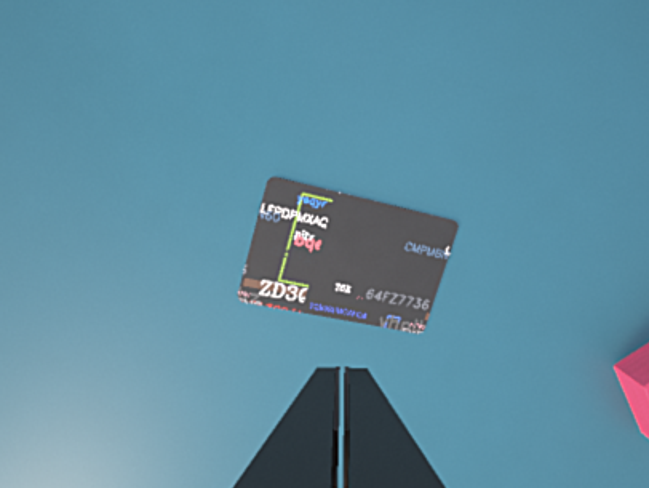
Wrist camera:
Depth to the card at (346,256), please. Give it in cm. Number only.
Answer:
24.8
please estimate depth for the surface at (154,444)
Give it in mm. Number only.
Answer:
256
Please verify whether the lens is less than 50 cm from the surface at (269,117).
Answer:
yep
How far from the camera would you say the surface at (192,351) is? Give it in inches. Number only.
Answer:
9.7
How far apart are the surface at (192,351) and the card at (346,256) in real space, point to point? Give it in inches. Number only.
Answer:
3.0
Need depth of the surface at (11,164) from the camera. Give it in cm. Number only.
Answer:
21.2
